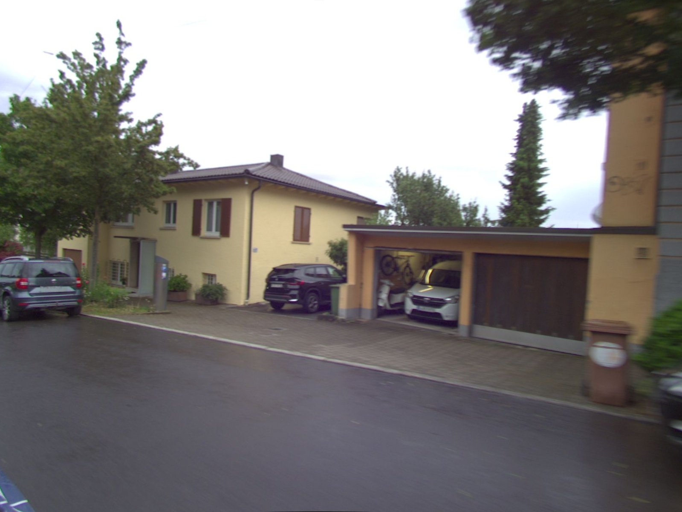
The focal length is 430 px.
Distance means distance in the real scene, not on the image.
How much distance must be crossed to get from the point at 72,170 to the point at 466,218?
17.9 metres

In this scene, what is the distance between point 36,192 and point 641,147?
1924 centimetres

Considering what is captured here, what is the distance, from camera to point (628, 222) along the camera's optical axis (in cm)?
900

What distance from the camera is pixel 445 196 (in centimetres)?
2240

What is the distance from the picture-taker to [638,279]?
26.7 feet

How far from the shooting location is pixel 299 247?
18845mm

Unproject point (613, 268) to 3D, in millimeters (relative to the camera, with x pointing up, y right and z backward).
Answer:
(-229, 5195, -8381)

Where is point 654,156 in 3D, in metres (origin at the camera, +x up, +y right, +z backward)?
(1.93, 6.24, -8.77)

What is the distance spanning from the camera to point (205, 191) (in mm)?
17444

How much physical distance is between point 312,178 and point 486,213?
29.2 ft

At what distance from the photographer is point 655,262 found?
8020 millimetres

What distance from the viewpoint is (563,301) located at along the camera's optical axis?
9876mm

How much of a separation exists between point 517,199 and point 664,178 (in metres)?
14.2

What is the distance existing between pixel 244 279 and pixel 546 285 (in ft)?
34.4

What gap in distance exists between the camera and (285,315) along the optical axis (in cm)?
1347

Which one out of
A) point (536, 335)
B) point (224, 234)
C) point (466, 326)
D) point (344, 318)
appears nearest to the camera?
point (536, 335)

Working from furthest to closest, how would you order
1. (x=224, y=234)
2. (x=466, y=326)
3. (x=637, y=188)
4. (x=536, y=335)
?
(x=224, y=234) → (x=466, y=326) → (x=536, y=335) → (x=637, y=188)

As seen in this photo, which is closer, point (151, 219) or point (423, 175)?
point (151, 219)

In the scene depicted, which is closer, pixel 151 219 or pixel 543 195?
pixel 151 219

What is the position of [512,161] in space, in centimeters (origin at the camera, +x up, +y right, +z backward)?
(475, 886, -2252)

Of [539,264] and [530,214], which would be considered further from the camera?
[530,214]

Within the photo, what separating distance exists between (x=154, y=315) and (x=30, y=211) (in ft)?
26.2

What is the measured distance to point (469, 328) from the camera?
10.9m
